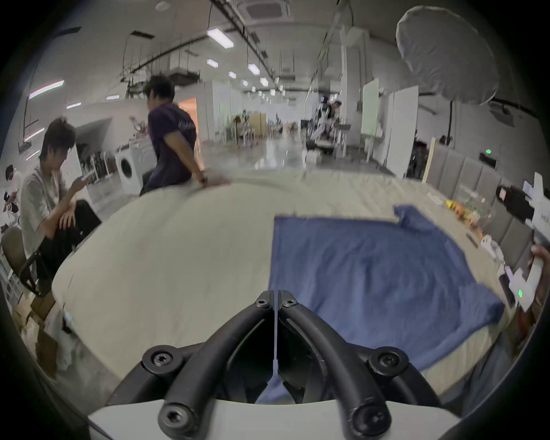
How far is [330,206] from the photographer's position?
0.57 m

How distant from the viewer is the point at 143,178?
1.04 metres

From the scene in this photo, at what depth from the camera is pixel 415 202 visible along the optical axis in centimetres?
62.0

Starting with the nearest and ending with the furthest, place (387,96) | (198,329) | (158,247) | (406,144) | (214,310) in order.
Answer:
1. (198,329)
2. (214,310)
3. (158,247)
4. (406,144)
5. (387,96)

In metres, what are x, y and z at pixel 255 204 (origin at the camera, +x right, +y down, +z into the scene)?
(-0.073, -0.059, 0.590)

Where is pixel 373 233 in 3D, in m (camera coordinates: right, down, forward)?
(0.296, 0.039, 0.433)

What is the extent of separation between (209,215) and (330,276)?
430 millimetres

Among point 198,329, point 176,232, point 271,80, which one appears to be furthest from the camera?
point 271,80

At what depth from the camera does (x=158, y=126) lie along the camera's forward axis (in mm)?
550

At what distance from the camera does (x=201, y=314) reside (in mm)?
243

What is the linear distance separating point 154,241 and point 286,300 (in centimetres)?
49.9

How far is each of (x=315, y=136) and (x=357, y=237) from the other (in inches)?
153.39

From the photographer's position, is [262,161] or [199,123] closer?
[262,161]

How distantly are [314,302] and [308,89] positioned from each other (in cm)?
745.8

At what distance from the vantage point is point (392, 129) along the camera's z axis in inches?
96.12

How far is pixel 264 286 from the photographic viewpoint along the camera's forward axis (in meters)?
0.30

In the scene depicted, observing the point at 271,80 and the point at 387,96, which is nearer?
the point at 387,96

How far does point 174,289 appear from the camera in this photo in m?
0.28

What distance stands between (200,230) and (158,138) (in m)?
0.55

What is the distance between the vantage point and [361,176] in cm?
90.3

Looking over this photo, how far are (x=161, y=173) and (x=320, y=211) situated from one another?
2.877 ft

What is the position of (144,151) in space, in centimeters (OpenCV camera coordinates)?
(-186.0, -98.6, 170.4)

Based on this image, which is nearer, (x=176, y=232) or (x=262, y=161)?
(x=176, y=232)
